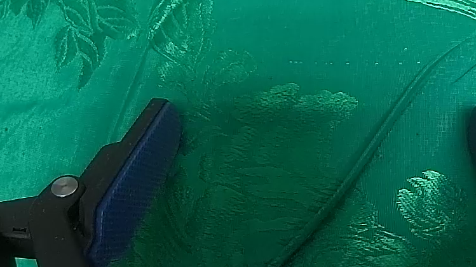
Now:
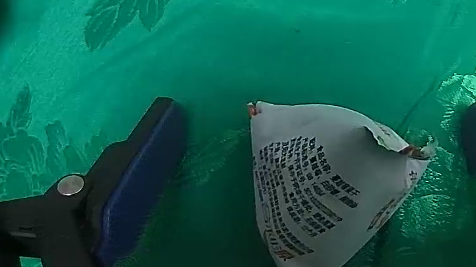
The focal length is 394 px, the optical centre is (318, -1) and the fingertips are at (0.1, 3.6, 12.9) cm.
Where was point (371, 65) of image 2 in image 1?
[57, 152]
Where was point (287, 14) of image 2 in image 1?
[5, 113]
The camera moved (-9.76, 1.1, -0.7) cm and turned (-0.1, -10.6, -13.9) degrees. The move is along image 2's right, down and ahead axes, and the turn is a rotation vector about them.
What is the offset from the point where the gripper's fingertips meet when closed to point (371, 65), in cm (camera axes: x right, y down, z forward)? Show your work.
Same point in image 1: (57, 152)
Lens distortion: too large to triangulate
Depth ≈ 13.0 cm
Right of the camera = (x − centre x) × depth ÷ focal length = (371 − 318) × 13.0 ÷ 394 = 1.7 cm
Down from the camera = (y − centre y) × depth ÷ focal length = (65 − (-1)) × 13.0 ÷ 394 = 2.2 cm
Offset = (right, down, depth) − fingertips = (1.7, 2.2, 13.0) − (0.1, 3.6, 12.9) = (1.6, -1.4, 0.1) cm
Would closing now pinch that exact spot? maybe
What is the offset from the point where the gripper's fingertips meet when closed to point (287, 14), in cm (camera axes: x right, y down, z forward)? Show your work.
Same point in image 1: (5, 113)
Lens distortion: too large to triangulate
Depth ≈ 14.3 cm
Right of the camera = (x − centre x) × depth ÷ focal length = (287 − 318) × 14.3 ÷ 394 = -1.1 cm
Down from the camera = (y − centre y) × depth ÷ focal length = (14 − (-1)) × 14.3 ÷ 394 = 0.5 cm
Offset = (right, down, depth) − fingertips = (-1.1, 0.5, 14.3) − (0.1, 3.6, 12.9) = (-1.2, -3.1, 1.4) cm
Would closing now pinch that exact spot? no
